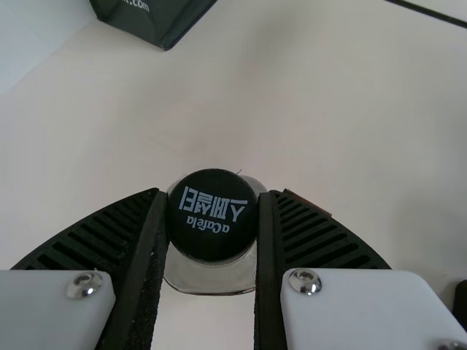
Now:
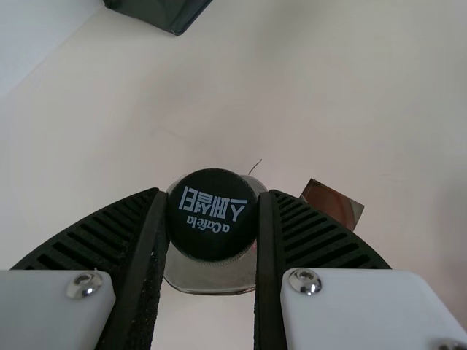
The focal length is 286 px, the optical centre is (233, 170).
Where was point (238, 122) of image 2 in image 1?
[221, 134]
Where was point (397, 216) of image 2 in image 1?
[361, 223]
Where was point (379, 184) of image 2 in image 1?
[346, 194]
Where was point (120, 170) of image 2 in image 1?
[108, 175]
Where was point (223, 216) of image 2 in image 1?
moved
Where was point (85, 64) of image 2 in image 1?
[76, 73]
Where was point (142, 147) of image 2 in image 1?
[130, 155]
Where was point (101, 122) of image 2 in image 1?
[91, 130]
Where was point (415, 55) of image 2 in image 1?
[382, 78]
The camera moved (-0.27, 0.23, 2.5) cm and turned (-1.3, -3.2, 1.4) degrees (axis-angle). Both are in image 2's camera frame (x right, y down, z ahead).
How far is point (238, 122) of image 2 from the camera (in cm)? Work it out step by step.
Match in image 1: (221, 134)
Lens distortion: small
Corrected for the turn = (221, 134) rotated by (1.3, 3.2, -1.4) degrees = (236, 128)
Disparity in y = 128 - 122 = 6 px, too small to triangulate
Depth by eye ≈ 32.5 cm
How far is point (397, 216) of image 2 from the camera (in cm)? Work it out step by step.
Match in image 1: (361, 223)
Lens distortion: small
Corrected for the turn = (361, 223) rotated by (1.3, 3.2, -1.4) degrees = (381, 214)
Disparity in x = 381 - 397 = -16 px
Pixels from centre = 381 - 233 = 148 px
Depth = (focal length × move right - pixels from centre × move ahead) / disparity = (286 × (-0.27) - 148 × 2.5) / (-16) = (-77.22 - 370) / (-16) = -447.22 / (-16) = 28.0 cm
